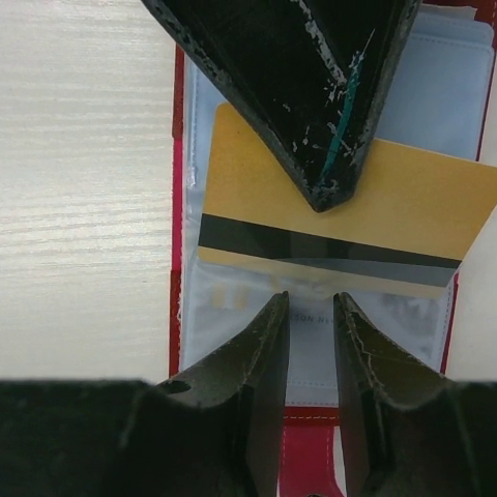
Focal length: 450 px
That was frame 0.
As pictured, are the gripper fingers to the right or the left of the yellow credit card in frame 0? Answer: left
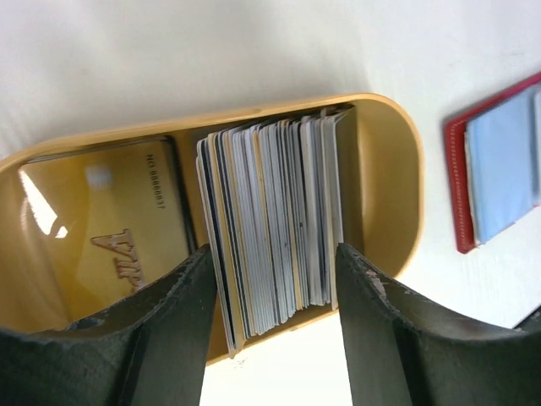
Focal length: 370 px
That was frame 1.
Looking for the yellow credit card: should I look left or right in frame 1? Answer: left
